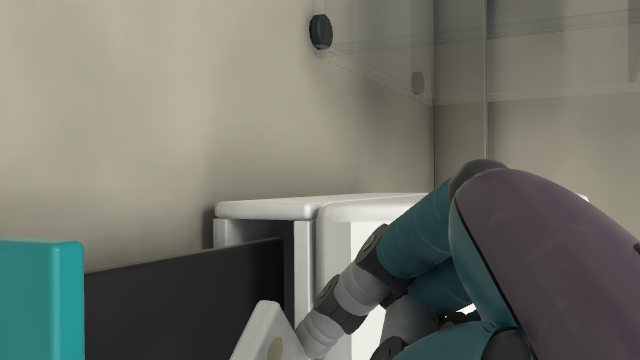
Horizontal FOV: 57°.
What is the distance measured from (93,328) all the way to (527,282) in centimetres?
14.8

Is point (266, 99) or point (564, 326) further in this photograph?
point (266, 99)

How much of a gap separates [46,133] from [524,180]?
0.536ft

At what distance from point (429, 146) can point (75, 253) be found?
1.832ft

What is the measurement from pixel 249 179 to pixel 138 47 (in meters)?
0.103

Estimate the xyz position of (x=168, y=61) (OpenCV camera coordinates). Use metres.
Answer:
(-0.069, -0.054, 0.266)

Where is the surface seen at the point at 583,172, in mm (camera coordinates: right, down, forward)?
(288, -8, 640)

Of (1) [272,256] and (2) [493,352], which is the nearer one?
(2) [493,352]

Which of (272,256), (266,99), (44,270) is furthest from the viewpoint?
(266,99)

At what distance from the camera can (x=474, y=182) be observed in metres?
0.131

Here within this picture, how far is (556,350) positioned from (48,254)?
0.115m

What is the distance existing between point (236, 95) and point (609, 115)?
475mm

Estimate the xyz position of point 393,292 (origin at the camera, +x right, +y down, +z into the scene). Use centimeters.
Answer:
(2.2, 3.4, 17.8)

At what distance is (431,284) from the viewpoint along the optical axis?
0.168 m

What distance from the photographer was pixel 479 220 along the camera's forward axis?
4.66 inches

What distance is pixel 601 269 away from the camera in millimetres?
94

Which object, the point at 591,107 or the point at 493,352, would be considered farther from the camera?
the point at 591,107

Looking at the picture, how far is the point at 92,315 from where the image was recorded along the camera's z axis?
0.192 m

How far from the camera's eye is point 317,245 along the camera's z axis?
0.259m

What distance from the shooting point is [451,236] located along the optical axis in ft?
0.412

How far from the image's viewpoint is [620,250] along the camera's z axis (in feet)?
0.329

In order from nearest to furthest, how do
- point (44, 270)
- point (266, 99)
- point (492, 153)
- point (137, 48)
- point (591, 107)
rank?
point (44, 270) → point (137, 48) → point (266, 99) → point (591, 107) → point (492, 153)

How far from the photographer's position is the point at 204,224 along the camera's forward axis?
11.39 inches
